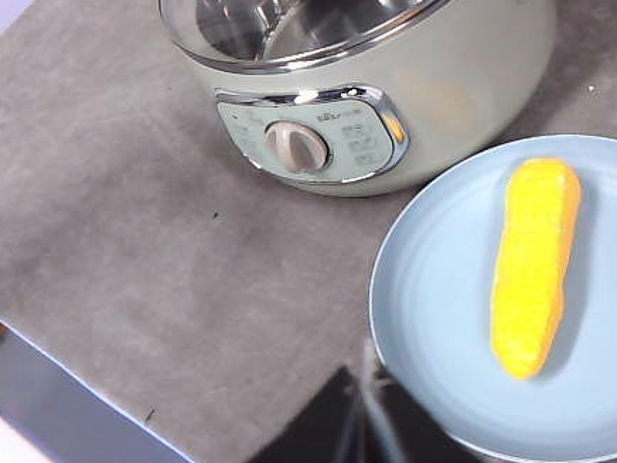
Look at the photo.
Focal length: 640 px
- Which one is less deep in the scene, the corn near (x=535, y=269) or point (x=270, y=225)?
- the corn near (x=535, y=269)
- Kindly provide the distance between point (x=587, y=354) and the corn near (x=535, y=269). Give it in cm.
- 5.3 cm
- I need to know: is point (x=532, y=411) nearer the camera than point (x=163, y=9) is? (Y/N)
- Y
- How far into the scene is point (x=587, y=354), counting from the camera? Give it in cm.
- 32.5 cm
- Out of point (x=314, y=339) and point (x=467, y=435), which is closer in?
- point (x=467, y=435)
